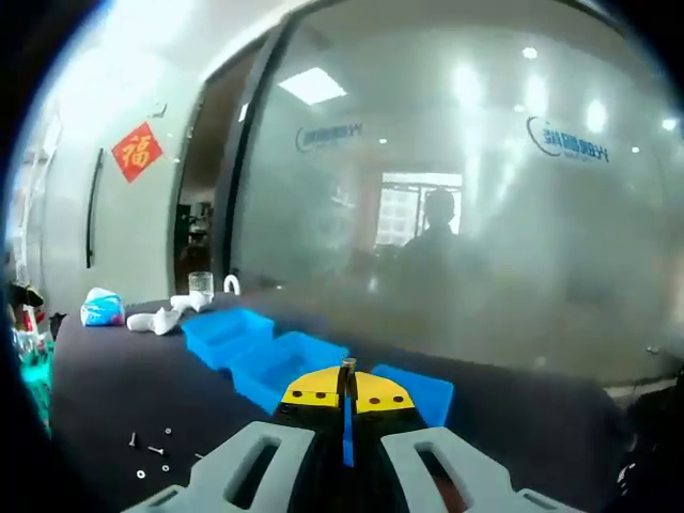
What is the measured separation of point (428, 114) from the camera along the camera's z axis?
0.446 metres

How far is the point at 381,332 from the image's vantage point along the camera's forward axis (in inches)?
21.34

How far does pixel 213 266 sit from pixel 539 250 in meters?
1.073

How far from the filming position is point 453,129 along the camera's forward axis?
424mm

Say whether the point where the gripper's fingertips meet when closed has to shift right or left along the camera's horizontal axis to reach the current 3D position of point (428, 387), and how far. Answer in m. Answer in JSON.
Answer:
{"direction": "right", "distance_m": 0.093}

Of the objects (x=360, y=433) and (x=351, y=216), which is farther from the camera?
(x=351, y=216)

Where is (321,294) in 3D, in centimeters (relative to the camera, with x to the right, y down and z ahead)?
(-9.0, 8.6, 62.1)

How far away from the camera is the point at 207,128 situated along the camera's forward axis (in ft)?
3.437

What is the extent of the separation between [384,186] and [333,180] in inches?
5.73

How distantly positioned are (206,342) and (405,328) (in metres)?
0.436

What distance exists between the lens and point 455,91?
0.402m

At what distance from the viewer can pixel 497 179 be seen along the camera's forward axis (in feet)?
1.287

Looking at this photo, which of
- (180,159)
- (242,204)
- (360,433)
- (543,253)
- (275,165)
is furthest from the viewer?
(180,159)

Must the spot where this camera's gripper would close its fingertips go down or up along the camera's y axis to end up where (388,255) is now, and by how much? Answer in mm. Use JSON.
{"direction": "up", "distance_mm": 73}

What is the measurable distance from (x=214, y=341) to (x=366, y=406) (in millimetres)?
422

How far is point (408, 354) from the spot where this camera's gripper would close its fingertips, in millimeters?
377

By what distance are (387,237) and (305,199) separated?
0.894 feet

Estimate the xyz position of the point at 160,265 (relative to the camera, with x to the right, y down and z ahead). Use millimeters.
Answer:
(-1394, 15, 1199)

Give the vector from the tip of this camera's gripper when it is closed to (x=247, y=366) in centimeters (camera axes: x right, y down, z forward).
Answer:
(-16.7, 9.5, 15.5)

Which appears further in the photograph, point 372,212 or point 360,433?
point 372,212

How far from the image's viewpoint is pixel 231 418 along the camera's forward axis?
208 millimetres

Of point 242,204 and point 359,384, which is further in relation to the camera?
point 242,204

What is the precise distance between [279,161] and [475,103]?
61.2 cm

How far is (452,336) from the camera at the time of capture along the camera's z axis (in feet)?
1.514

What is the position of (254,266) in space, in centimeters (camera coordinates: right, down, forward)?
(-35.0, 1.1, 75.1)

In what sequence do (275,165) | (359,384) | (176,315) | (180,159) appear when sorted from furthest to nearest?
(180,159)
(275,165)
(176,315)
(359,384)

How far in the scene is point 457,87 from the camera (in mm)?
397
